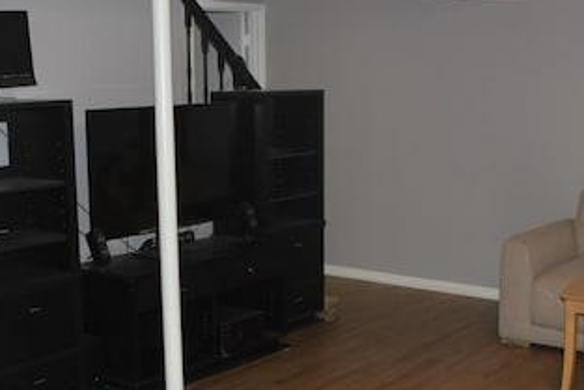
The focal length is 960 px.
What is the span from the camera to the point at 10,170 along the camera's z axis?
471 centimetres

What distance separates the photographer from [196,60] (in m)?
6.14

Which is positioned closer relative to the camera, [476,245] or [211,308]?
[211,308]

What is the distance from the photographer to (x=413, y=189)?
7.10 m

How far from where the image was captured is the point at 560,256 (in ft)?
19.0

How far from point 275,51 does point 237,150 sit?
207cm

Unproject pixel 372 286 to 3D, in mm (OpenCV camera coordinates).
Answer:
(603, 689, 7228)

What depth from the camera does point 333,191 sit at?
755 cm

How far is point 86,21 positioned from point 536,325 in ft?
9.93

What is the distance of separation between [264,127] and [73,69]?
1.13 meters

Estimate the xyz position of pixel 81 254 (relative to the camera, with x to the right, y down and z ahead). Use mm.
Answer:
(-1140, 323, 5172)

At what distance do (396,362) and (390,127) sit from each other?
7.49 feet

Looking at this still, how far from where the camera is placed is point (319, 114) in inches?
239

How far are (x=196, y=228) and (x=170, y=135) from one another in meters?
2.03

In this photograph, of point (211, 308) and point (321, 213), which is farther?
point (321, 213)

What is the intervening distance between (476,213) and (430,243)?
432mm

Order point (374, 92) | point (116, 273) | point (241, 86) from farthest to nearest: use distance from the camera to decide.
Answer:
1. point (374, 92)
2. point (241, 86)
3. point (116, 273)

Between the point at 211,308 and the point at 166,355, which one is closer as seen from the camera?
the point at 166,355

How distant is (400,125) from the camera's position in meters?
7.10

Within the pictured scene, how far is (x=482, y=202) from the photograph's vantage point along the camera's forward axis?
679 cm

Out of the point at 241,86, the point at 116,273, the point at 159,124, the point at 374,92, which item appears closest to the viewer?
the point at 159,124

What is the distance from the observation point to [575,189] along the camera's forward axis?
253 inches

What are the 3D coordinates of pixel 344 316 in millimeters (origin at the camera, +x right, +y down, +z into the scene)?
(347, 807, 6371)
